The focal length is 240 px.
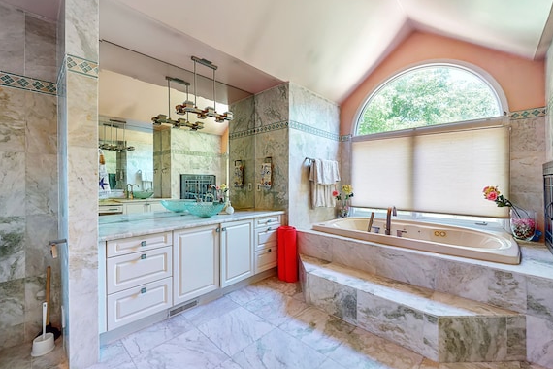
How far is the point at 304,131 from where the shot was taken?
126 inches

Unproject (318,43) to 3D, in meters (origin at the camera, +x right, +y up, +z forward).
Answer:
(0.47, 1.59, 2.66)

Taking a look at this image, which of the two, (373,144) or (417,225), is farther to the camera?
(373,144)

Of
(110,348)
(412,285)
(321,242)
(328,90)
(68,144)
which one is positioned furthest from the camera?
(328,90)

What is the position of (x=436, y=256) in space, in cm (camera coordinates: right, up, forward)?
(131, -59, 200)

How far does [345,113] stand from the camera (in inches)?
151

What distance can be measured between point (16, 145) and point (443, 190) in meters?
4.22

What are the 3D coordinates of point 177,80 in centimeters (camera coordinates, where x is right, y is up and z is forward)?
(-113, 118, 263)

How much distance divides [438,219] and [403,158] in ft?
2.94

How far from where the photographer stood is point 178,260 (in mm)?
2043

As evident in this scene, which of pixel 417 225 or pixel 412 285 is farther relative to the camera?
pixel 417 225

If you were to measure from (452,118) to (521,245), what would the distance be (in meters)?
1.55

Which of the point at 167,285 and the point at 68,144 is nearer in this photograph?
the point at 68,144

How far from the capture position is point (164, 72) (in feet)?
8.29

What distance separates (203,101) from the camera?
2920 millimetres

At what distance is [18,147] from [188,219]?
135 cm

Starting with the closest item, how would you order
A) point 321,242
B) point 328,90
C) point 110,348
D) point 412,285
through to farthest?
point 110,348 → point 412,285 → point 321,242 → point 328,90

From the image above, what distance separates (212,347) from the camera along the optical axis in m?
1.71

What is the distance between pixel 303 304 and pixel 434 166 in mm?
2370

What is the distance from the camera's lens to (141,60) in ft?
7.61

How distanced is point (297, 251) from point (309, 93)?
83.3 inches

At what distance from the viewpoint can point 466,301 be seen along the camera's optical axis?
179 centimetres

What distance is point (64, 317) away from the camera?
1.62 metres
